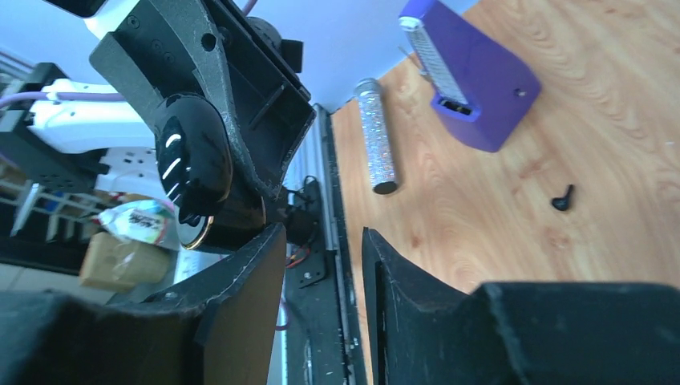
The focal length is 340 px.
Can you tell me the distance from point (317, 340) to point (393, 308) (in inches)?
19.89

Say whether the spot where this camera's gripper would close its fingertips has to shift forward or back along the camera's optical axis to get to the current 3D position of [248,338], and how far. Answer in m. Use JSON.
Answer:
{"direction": "back", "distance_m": 0.063}

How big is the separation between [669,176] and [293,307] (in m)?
0.516

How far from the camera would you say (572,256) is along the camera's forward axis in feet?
1.121

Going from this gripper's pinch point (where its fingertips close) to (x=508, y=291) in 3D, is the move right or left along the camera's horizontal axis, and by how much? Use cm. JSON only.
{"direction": "right", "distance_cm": 2.3}

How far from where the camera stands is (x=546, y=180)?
38.5 centimetres

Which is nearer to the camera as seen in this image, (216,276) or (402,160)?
(216,276)

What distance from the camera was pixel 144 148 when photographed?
420mm

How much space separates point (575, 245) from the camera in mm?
343

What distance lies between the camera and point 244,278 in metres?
0.088

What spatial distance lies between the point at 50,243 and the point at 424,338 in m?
4.075

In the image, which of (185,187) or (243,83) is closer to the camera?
(185,187)

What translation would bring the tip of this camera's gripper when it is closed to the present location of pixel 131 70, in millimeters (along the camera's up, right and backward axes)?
(78, -97, -23)

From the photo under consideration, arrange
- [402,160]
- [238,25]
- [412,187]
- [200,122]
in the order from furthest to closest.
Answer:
1. [402,160]
2. [412,187]
3. [238,25]
4. [200,122]

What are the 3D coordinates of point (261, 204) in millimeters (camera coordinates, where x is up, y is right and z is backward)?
(-6, -30, -138)

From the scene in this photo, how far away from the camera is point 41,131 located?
1.080 ft

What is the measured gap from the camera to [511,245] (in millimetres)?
386

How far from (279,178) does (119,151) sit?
1.152 ft

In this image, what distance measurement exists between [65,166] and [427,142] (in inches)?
18.09

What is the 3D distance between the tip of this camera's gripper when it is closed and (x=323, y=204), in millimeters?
484

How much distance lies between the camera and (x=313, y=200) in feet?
2.093

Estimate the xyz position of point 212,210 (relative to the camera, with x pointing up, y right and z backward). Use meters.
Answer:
(-0.007, -0.041, -0.113)

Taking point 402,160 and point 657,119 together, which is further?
point 402,160

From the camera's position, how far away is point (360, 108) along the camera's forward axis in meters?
0.609

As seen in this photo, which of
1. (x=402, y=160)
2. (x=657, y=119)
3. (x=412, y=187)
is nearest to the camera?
(x=657, y=119)

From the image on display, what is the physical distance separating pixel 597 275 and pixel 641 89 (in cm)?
20.1

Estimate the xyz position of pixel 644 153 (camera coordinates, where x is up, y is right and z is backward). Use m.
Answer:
(0.036, 0.300, -0.332)
